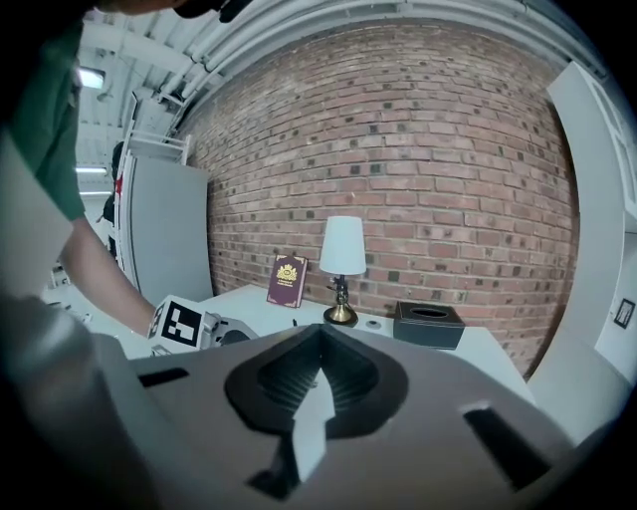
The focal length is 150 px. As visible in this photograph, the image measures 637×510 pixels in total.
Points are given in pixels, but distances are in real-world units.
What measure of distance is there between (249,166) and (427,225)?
94.6cm

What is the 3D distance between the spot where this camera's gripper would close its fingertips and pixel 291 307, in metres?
0.541

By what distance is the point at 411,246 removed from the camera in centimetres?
50.6

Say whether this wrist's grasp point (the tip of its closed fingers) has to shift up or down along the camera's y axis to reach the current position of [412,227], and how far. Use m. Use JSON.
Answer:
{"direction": "up", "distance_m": 0.138}

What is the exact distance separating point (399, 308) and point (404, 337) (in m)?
0.094

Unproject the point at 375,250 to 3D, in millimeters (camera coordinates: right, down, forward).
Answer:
(211, -1, 561)

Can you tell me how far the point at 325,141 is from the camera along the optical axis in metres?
0.576

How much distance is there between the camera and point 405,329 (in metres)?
0.377

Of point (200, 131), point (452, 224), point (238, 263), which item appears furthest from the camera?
point (200, 131)

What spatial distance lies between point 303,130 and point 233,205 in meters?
0.604

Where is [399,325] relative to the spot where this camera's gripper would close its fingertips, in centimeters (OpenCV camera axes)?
(23.6, 16.5, 27.9)

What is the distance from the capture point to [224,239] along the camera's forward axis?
36.58 inches

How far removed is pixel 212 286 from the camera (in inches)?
42.78

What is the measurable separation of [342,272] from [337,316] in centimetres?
19.4

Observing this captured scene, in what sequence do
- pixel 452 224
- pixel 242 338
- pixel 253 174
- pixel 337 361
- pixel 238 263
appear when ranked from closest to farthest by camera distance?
pixel 337 361 → pixel 242 338 → pixel 452 224 → pixel 253 174 → pixel 238 263

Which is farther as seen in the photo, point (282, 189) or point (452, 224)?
point (282, 189)

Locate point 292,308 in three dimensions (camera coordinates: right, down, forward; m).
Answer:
(-0.125, 0.248, 0.616)

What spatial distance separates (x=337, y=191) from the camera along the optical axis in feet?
1.933

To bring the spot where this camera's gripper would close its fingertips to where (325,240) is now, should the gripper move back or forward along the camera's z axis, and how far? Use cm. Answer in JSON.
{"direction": "forward", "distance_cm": 37.6}

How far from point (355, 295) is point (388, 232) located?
289mm

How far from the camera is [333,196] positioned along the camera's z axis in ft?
1.964

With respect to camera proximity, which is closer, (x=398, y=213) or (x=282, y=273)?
(x=398, y=213)

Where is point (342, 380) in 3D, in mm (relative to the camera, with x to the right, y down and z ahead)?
(13, 81, 76)

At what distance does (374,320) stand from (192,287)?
3.648 ft

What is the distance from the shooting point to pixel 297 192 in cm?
66.4

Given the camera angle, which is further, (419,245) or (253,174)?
(253,174)

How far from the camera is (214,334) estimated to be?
0.192 metres
